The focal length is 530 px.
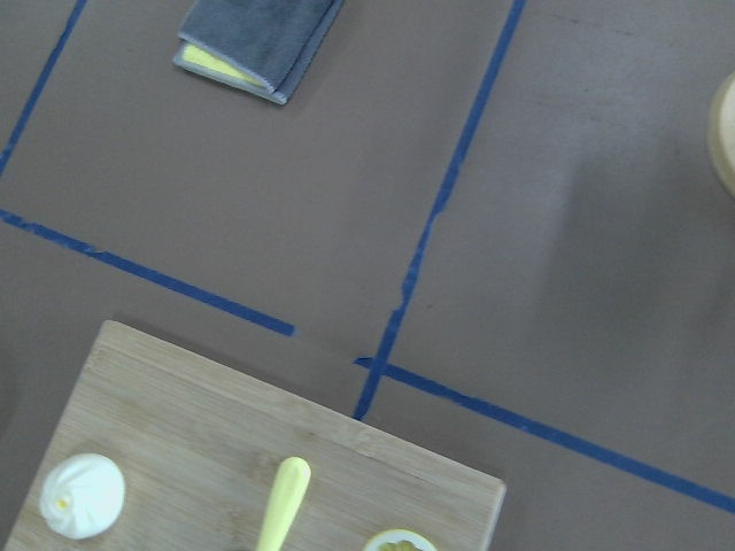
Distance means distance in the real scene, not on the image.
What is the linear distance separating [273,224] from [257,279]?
4.8 centimetres

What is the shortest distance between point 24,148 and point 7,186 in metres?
0.038

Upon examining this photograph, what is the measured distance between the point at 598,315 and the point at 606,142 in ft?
0.442

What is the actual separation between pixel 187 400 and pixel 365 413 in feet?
0.451

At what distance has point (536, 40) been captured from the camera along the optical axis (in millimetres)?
436

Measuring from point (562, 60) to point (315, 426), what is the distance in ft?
1.142

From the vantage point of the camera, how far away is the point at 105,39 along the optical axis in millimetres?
502

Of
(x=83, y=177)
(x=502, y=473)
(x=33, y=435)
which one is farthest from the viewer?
(x=83, y=177)

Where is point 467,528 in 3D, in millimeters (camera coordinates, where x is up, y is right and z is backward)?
(-171, 66, -355)

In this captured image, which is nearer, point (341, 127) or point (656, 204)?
point (656, 204)

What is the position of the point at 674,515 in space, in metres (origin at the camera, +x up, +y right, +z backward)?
(-0.162, 0.204, -0.352)

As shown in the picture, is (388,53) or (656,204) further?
(388,53)

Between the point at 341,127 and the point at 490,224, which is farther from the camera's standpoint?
the point at 341,127

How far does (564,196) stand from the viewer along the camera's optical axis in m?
0.407

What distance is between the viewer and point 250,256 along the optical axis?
1.431 feet

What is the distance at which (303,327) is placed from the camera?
41.6 cm

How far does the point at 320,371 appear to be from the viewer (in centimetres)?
40.7

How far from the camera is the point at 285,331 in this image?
0.419 metres

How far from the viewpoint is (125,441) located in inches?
16.09

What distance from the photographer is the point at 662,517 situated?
1.159 feet

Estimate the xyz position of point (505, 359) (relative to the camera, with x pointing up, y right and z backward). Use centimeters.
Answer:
(-6.3, 10.0, -38.8)

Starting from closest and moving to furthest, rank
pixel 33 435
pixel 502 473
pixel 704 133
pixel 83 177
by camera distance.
pixel 502 473
pixel 704 133
pixel 33 435
pixel 83 177

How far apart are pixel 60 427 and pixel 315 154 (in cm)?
29.9
